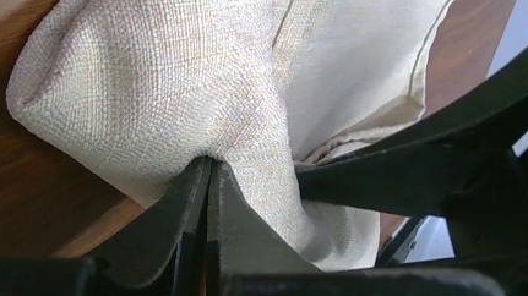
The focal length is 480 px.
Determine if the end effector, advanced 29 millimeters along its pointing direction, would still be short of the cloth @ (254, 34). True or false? false
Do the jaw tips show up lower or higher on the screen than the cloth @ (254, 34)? lower
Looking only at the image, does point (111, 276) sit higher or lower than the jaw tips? lower
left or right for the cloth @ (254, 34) right
